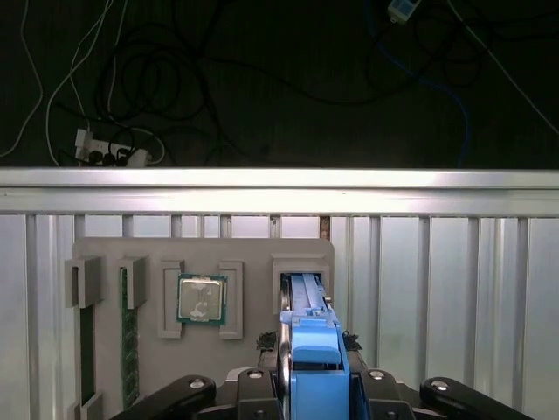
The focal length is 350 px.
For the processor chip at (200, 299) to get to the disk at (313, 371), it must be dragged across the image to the right.
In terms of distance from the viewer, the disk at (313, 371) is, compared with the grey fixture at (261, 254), closer.
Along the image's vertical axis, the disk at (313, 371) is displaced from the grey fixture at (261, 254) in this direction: down.
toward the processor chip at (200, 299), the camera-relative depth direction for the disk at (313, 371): farther
